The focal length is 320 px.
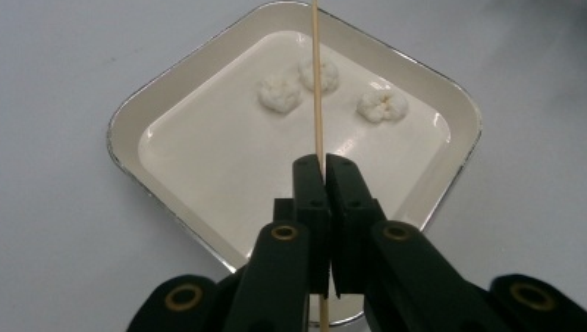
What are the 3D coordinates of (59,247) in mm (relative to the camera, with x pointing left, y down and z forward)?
(106, 37, 141)

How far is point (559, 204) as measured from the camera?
0.165m

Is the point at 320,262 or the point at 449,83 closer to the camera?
the point at 320,262

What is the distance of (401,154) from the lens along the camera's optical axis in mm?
172

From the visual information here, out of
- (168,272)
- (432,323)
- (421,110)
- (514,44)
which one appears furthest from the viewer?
(514,44)

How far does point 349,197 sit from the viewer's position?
0.080m

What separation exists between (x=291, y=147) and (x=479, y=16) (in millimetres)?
186

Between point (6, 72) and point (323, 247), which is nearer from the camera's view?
point (323, 247)

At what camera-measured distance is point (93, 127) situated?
173 mm

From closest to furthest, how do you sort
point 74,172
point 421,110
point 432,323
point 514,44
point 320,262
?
point 432,323
point 320,262
point 74,172
point 421,110
point 514,44

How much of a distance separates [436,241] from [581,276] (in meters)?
0.066

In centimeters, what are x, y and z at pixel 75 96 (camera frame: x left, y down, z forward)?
(12.7, -4.1, 18.2)

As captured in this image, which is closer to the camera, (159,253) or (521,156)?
(159,253)

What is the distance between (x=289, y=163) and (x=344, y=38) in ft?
0.301

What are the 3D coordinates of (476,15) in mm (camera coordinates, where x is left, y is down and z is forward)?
(-137, -113, 238)

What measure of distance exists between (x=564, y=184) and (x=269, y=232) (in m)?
0.181

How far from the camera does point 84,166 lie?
16.1 cm

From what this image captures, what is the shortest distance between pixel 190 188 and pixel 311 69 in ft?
0.312

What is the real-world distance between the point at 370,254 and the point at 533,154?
0.162m

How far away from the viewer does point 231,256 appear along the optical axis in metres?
0.137

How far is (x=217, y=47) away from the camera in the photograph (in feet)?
0.613

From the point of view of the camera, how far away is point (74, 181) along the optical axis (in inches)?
6.18

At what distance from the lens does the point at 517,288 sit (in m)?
0.058
